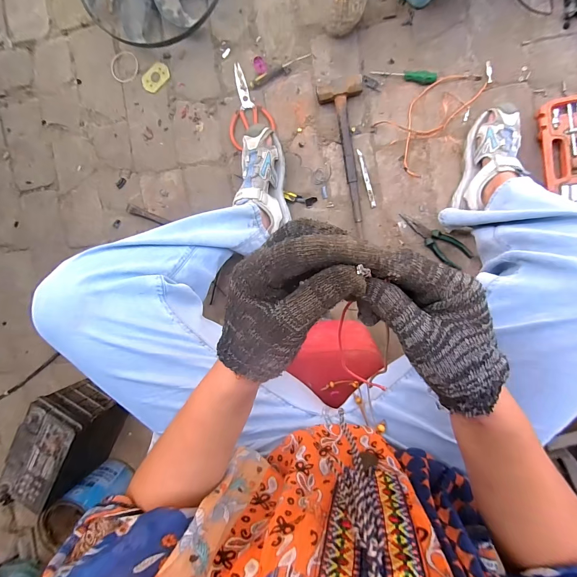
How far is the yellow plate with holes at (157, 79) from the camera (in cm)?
73.4
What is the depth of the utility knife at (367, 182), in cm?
71.2
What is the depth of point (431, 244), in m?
0.70
